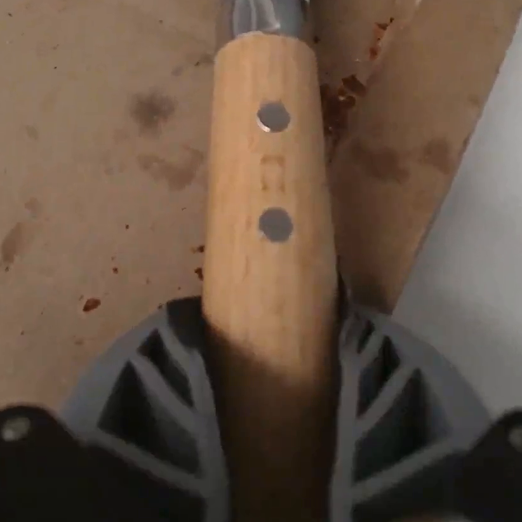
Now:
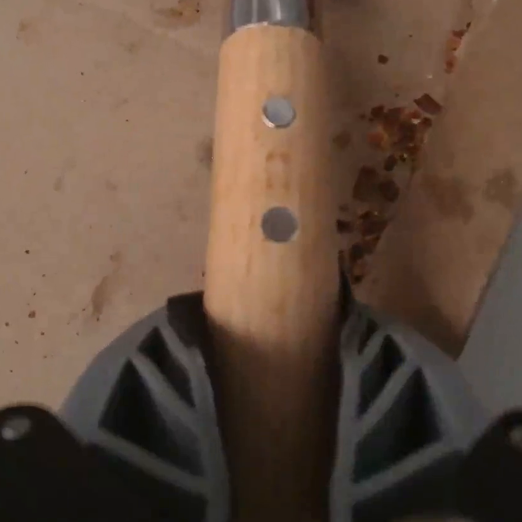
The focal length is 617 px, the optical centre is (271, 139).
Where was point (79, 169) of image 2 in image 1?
out of view
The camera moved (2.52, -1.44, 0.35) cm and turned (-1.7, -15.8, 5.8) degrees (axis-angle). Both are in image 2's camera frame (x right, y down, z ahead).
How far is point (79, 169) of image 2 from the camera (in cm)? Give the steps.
Same point in image 1: out of view, so can't triangulate
Depth by eye ~ 16.1 cm
